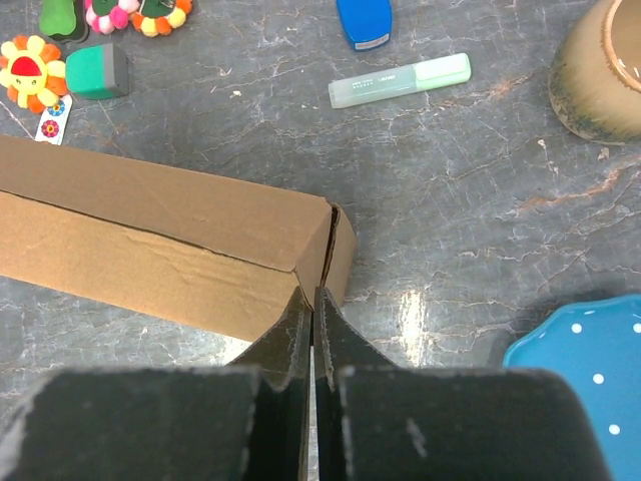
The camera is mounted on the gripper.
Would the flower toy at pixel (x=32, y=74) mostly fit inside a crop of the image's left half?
yes
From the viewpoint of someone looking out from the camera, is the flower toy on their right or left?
left
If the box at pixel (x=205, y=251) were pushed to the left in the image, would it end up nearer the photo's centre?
no
